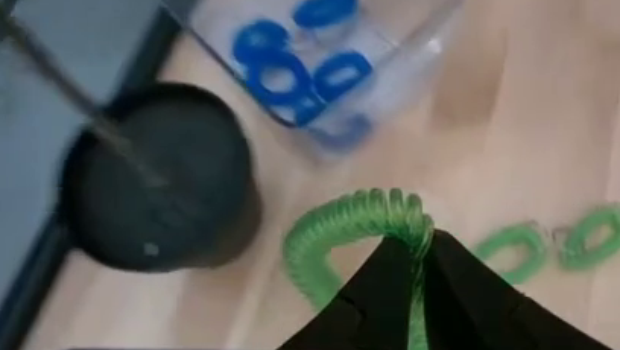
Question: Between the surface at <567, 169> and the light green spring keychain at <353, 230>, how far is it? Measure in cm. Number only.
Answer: 32.3

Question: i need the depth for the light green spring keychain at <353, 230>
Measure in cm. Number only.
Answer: 11.0

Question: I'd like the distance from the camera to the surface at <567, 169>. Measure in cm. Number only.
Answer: 36.8

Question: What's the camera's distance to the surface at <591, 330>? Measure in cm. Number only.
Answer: 32.6

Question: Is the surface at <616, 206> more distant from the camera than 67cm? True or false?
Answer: false

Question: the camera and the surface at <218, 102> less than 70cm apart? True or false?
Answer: true

